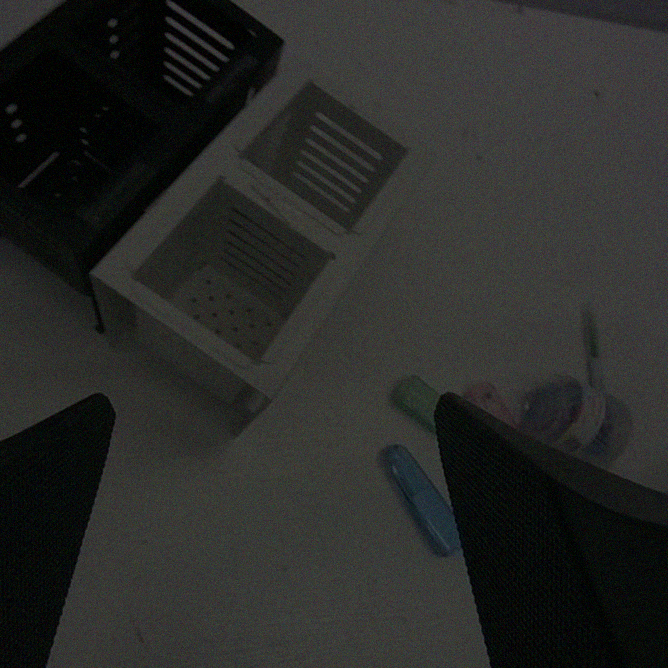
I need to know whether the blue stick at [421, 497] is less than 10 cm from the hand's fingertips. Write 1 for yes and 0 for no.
0

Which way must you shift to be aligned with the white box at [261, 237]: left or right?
left

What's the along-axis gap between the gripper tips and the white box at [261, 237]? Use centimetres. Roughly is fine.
17 cm

